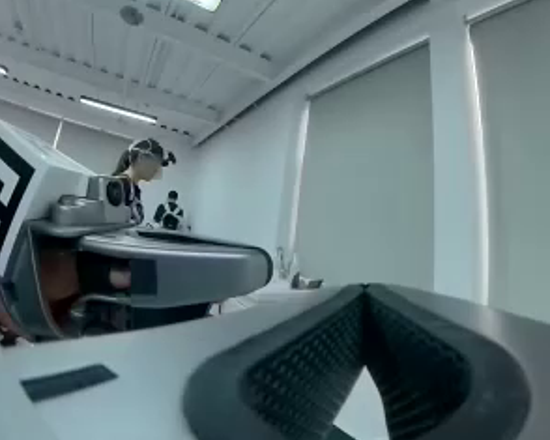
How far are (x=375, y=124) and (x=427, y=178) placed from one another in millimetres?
589

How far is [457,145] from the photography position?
3.587 feet

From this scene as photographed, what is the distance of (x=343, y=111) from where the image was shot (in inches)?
80.07

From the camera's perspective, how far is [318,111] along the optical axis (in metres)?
2.33

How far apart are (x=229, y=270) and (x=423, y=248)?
147.4cm

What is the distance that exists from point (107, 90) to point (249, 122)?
190.3cm

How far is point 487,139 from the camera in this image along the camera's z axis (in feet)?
3.52

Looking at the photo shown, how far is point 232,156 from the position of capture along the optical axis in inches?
142.02

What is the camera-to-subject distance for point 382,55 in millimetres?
1612

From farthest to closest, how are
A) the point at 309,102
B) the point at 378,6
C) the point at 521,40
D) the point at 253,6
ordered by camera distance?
the point at 309,102
the point at 253,6
the point at 378,6
the point at 521,40

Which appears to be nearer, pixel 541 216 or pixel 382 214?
pixel 541 216

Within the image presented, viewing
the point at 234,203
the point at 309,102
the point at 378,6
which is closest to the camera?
the point at 378,6

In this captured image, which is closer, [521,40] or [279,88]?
[521,40]

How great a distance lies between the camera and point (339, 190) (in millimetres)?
2028

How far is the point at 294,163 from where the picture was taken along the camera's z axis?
2472 mm

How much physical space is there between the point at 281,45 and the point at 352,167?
1.31m

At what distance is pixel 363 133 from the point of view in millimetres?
1826

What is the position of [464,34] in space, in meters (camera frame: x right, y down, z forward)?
(0.985, -0.978, 1.059)

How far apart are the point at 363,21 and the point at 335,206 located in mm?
1339

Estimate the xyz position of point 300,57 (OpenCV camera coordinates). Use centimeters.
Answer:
(14.9, -134.3, 212.7)

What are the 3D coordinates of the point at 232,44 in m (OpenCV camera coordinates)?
(-0.465, -1.533, 2.305)

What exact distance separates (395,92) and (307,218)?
1.21 m

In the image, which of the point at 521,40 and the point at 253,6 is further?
the point at 253,6
